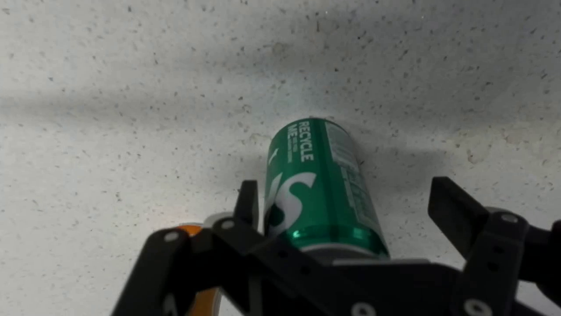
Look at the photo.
Operator: Estimate the distance between the camera and the surface at 321,80. [m]
Robot: 0.184 m.
Operator: Find a green can. Give the pixel, then the depth in m. If something is missing from the image, reply missing.
Robot: 317,184, 0.147 m
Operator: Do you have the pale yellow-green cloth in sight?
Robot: no
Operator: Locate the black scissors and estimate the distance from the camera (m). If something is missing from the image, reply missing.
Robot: missing
Operator: Range to the surface at 285,200 (m)?
Robot: It's about 0.146 m away.
